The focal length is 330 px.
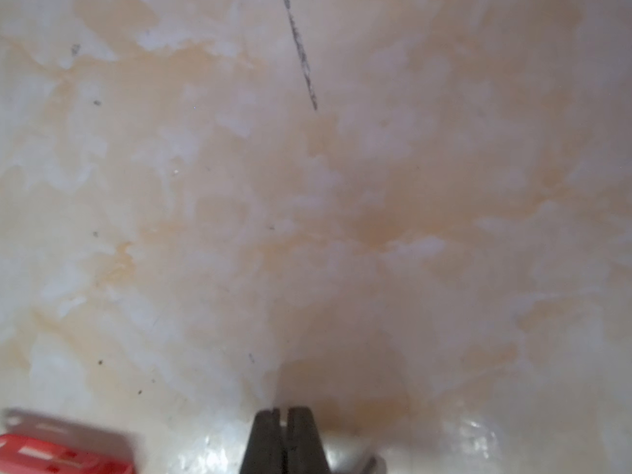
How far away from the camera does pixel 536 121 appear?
0.096 meters

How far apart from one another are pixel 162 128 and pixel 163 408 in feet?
0.290

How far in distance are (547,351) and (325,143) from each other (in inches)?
3.27

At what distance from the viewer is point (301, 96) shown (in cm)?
9.9

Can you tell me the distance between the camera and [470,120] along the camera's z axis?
0.317 ft

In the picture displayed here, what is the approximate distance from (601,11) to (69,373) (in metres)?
0.190

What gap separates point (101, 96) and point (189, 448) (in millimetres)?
115

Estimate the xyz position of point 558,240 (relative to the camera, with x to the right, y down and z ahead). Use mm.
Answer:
(65, 1, 97)

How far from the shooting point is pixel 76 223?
105mm

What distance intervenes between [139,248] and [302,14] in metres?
0.085

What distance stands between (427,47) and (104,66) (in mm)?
100

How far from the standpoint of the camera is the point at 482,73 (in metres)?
0.096

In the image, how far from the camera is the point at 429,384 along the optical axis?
10.0 centimetres

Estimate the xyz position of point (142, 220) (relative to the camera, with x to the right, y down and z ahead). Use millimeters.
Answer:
(-58, -5, 104)

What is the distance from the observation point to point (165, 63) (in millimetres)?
101

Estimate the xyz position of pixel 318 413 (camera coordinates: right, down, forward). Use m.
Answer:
(0.001, 0.052, 0.102)

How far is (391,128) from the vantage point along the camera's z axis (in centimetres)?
9.8

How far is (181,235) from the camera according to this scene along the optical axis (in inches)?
4.05
